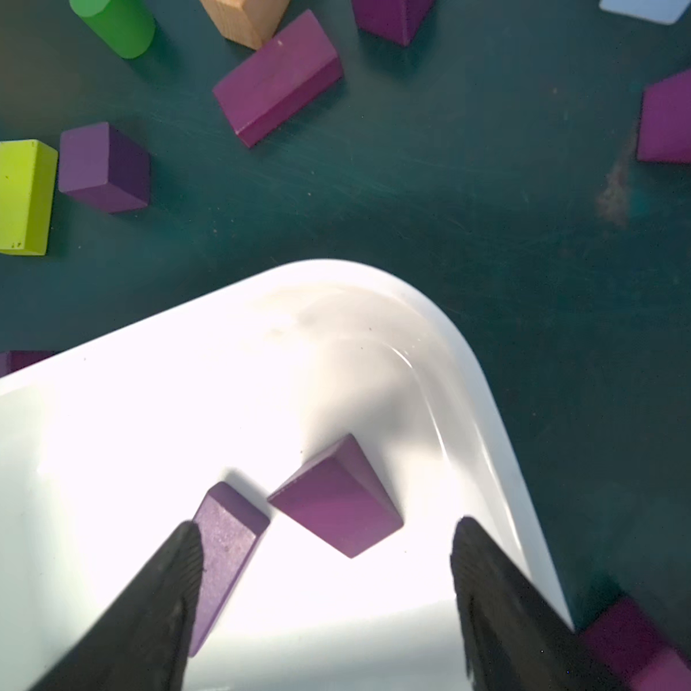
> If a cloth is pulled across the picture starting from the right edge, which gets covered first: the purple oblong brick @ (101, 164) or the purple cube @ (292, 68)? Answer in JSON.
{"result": "the purple cube"}
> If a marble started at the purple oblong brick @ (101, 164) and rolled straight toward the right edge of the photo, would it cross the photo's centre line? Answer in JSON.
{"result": "yes"}
